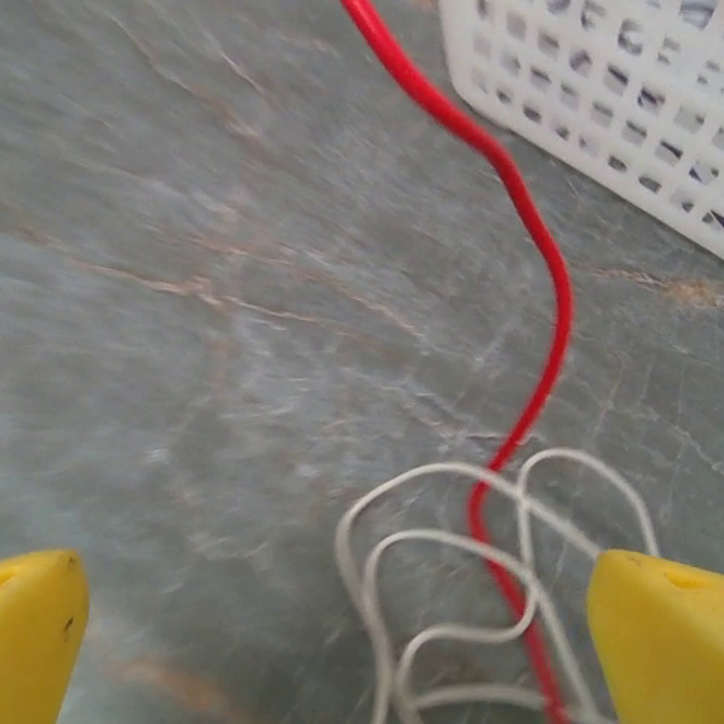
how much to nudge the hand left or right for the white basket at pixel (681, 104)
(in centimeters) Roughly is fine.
8 to the right
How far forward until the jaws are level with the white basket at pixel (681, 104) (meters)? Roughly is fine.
0.09
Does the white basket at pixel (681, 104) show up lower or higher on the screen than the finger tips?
higher
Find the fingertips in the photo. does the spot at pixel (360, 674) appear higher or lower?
lower
